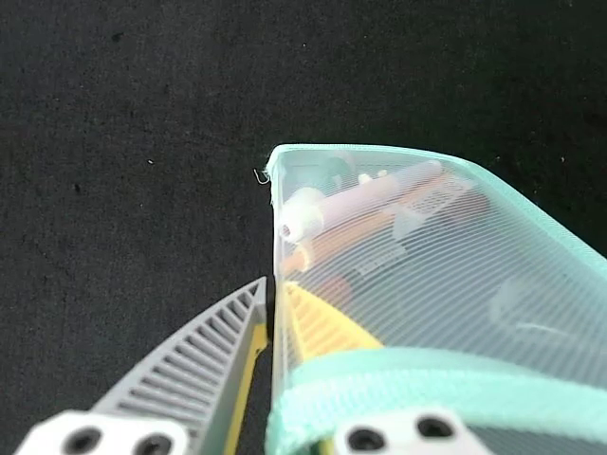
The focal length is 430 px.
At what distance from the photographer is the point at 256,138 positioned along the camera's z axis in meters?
0.235

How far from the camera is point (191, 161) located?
0.237m

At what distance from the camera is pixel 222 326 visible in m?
0.108

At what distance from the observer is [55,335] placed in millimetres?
252

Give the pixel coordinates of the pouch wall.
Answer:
(427, 285)

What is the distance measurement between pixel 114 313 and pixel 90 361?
0.034 metres

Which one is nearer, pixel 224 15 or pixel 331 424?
pixel 331 424

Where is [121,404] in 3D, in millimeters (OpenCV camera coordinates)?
(-34, 36, 85)

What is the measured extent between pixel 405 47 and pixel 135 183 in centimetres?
16.2

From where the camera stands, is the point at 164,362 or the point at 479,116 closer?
the point at 164,362

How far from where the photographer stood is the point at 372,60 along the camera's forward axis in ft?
0.747

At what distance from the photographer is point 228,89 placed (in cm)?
23.0

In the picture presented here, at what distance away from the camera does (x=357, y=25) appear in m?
0.225

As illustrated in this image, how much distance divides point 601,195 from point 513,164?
0.182ft

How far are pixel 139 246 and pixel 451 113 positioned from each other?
18.8 centimetres

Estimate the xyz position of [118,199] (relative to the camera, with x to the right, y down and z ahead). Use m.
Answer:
(-0.097, -0.012, 0.240)

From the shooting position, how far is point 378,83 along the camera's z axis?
230mm
